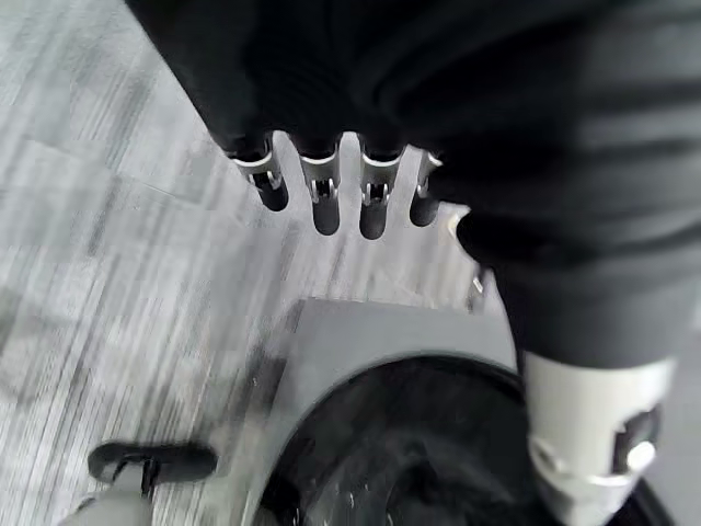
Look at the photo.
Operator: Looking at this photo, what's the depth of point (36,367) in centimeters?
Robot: 47.8
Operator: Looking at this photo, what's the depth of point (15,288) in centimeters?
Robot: 46.1
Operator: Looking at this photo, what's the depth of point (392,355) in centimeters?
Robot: 41.2
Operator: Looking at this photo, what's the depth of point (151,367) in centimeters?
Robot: 55.0
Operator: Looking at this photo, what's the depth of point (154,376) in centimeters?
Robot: 55.3
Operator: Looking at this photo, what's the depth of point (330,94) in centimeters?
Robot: 6.8
